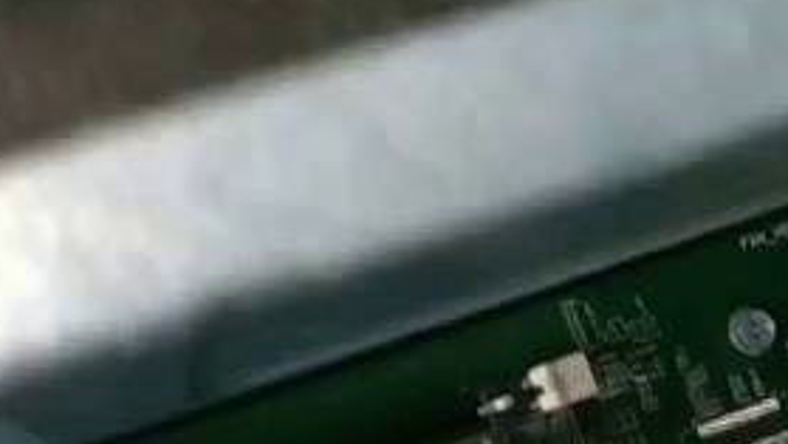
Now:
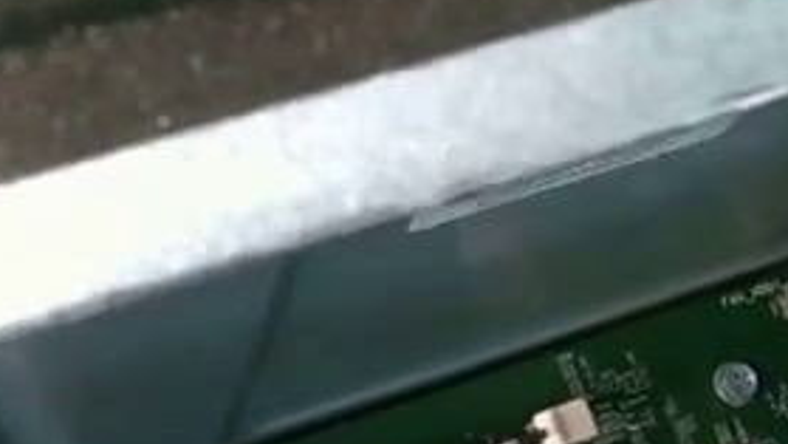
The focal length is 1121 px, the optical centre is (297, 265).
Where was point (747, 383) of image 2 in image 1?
[764, 331]
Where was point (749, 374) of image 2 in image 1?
[768, 322]
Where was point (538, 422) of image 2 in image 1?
[533, 378]
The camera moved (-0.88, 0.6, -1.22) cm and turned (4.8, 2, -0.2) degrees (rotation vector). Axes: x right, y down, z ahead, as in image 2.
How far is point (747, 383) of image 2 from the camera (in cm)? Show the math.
Same point in image 1: (764, 331)
Lens distortion: small
Without the rotation = (764, 331) rotated by (-4.8, -2, 0.2) degrees = (722, 426)
Parallax in y = 426 − 383 = 43 px
Pixels from centre = 426 − 265 = 161 px
Depth = (focal length × move down − pixels from centre × move ahead) / parallax = (1121 × 0.6 − 161 × (-1.22)) / 43 = (672.6 − (-196.42)) / 43 = 869.02 / 43 = 20.2 cm
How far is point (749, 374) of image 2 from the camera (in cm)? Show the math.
Same point in image 1: (768, 322)
Lens distortion: small
Without the rotation = (768, 322) rotated by (-4.8, -2, 0.2) degrees = (726, 417)
Parallax in y = 417 − 374 = 43 px
Pixels from centre = 417 − 265 = 152 px
Depth = (focal length × move down − pixels from centre × move ahead) / parallax = (1121 × 0.6 − 152 × (-1.22)) / 43 = (672.6 − (-185.44)) / 43 = 858.04 / 43 = 20.0 cm
